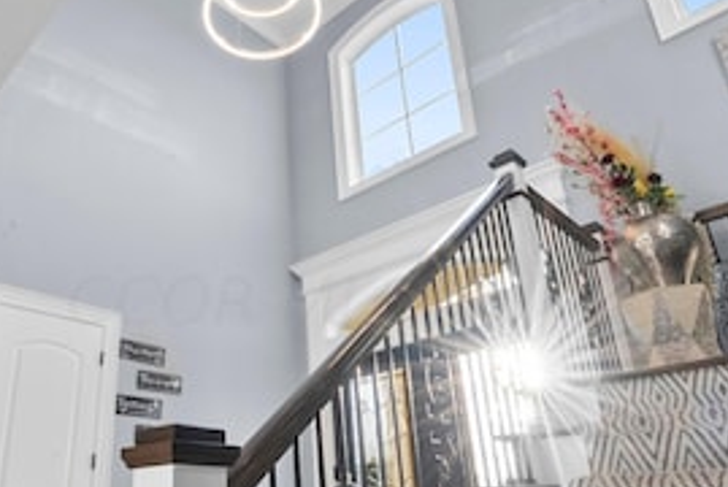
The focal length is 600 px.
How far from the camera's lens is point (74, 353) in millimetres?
3187

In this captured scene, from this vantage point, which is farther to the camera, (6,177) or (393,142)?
(393,142)

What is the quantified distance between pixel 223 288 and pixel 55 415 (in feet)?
5.80

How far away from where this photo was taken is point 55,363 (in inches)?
121

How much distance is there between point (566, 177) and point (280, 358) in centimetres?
244

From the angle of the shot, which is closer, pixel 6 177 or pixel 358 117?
pixel 6 177

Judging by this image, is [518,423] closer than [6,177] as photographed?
Yes

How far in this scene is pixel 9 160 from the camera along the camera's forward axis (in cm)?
325

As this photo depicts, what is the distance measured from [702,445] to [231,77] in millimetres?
4793

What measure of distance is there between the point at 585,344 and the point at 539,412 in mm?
742

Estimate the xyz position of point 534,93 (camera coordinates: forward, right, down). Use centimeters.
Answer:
(472, 110, -102)

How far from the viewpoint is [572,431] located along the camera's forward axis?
2174mm

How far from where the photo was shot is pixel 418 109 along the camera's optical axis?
18.0 feet

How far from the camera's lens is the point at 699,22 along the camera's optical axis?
4.22 meters

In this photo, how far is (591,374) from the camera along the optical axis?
2642mm

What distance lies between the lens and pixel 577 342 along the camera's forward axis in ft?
9.28

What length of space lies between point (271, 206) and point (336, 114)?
1123 millimetres

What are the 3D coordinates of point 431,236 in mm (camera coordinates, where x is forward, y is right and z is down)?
(4704, 417, -16)

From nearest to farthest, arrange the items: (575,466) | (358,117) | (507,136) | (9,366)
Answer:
(575,466)
(9,366)
(507,136)
(358,117)

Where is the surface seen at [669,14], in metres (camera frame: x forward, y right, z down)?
(4.37, 1.78, -1.37)

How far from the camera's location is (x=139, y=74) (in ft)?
15.1

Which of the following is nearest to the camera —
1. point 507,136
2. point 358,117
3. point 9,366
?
point 9,366

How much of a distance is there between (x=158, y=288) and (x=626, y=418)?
9.49 ft
